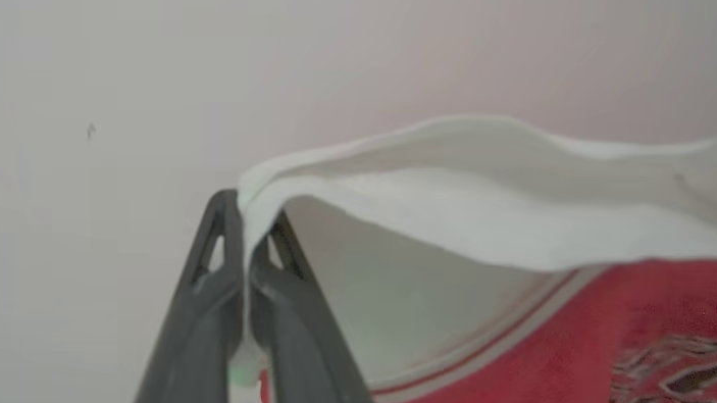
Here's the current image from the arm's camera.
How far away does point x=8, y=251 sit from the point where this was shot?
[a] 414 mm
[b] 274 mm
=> [b] 274 mm
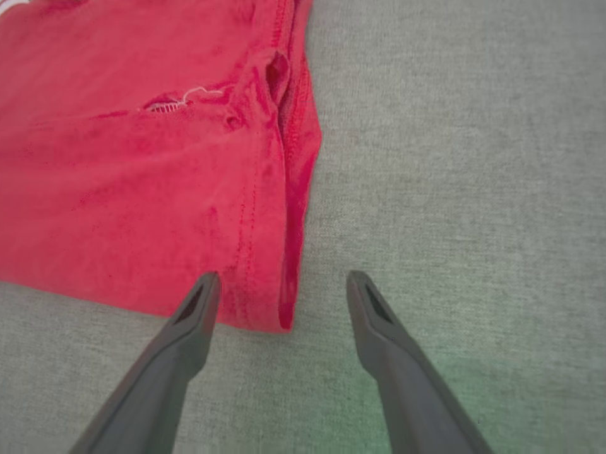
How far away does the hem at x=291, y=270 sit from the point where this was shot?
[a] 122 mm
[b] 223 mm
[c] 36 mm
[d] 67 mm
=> [a] 122 mm
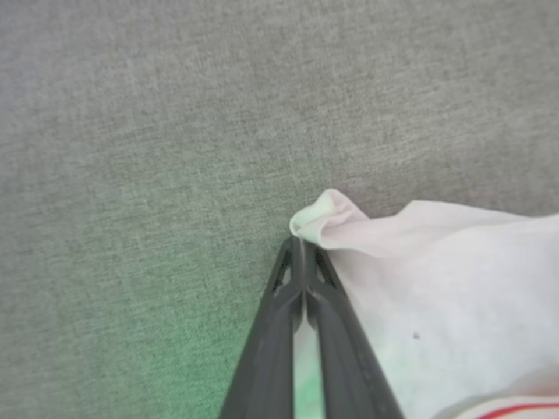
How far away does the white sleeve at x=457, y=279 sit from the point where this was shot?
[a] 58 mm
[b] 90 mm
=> [b] 90 mm
